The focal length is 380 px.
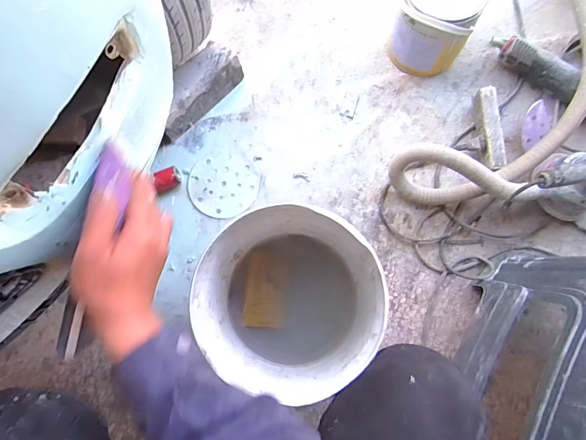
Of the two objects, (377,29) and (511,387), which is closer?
(511,387)

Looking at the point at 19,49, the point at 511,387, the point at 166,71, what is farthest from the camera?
the point at 511,387

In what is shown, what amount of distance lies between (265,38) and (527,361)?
2.819ft

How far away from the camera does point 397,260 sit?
756 millimetres

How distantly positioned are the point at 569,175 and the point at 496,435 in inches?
18.82

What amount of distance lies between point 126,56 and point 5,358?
672mm

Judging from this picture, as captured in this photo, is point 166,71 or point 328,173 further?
point 328,173

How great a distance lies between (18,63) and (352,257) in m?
0.460

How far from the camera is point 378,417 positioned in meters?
0.392

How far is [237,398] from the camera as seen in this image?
1.154ft

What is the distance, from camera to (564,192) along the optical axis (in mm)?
699

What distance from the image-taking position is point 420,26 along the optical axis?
715 mm

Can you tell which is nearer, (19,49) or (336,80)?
(19,49)

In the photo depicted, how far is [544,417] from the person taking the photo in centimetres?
44.2

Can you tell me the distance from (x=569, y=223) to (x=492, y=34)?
0.457m

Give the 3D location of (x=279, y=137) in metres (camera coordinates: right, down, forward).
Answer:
(-0.029, -0.177, 0.810)

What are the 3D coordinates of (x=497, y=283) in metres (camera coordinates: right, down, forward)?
(0.360, 0.111, 0.656)

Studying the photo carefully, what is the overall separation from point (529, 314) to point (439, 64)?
54.4cm

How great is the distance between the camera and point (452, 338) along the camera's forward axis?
71.7 centimetres

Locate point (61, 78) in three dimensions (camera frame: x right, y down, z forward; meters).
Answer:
(-0.197, -0.120, 0.324)

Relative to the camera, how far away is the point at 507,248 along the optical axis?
74.7cm

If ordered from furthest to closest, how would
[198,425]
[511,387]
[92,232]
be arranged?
[511,387]
[92,232]
[198,425]

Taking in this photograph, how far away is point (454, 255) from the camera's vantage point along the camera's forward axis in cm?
75.1
